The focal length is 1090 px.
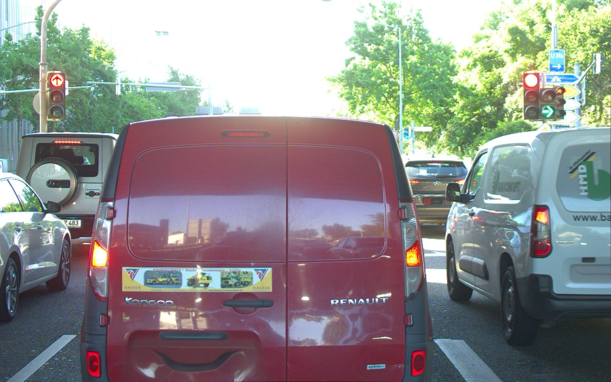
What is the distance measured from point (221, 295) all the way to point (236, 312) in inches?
4.3

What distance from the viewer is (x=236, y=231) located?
5.05 meters

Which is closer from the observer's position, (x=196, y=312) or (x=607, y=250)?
(x=196, y=312)

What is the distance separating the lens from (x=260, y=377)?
5.06m

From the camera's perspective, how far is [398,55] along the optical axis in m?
71.0

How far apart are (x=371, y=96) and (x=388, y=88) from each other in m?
1.36

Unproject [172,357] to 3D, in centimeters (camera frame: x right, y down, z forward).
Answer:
(-61, 78, 504)

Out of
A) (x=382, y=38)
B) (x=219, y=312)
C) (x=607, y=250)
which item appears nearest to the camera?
(x=219, y=312)

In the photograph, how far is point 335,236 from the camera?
5085mm

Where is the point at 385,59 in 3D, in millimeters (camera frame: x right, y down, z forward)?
(5599, -8695, 74637)

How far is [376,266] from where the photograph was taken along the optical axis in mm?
5122

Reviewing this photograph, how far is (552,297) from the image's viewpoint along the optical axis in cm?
819

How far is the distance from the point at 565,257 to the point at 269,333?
149 inches

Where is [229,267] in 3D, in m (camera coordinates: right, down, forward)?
(-0.34, 0.37, 5.05)

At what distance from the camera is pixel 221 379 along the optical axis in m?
5.04

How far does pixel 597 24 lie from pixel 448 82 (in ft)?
33.0

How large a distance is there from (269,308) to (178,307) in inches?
16.6

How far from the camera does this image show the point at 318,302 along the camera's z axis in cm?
508

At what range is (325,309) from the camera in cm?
507

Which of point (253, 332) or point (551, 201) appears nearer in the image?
point (253, 332)

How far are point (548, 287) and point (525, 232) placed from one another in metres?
0.78

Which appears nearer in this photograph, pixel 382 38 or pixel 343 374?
pixel 343 374

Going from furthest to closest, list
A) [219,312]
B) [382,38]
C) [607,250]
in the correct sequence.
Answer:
[382,38] > [607,250] > [219,312]
